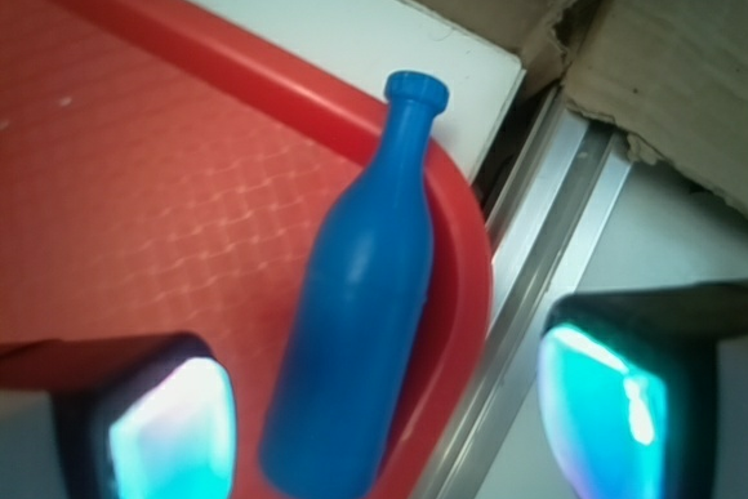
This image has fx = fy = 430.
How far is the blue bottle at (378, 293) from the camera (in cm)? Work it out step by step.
Physical size ≈ 3.1 cm
Opposite edges: (305, 274), (424, 305)
Size in the image = √((424 - 305)² + (305 - 274)²) = 123 px
Distance = focal length × physical size / size in the image = 430 × 3.1 / 123 = 10.8 cm
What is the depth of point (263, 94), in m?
0.130
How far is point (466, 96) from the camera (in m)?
0.150
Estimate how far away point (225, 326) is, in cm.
13.1
